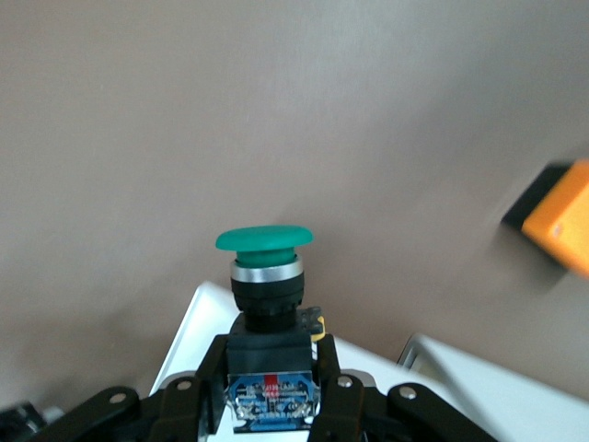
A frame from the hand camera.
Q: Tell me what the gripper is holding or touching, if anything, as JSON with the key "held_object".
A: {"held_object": "push button with a green mushroom-shaped cap and a black base"}
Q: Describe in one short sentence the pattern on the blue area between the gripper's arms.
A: It has a busy, intricate pattern of pale and dark marks with a red patch near the top.
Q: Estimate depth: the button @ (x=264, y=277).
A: 13.5 centimetres
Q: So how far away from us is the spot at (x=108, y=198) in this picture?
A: 32.1 centimetres
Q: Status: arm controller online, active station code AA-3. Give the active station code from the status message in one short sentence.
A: The active station code is AA-3.
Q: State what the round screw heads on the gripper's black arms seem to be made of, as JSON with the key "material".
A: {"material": "metal"}
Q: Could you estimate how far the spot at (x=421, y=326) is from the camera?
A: 34.9 centimetres
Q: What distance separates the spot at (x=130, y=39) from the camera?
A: 30.0 centimetres
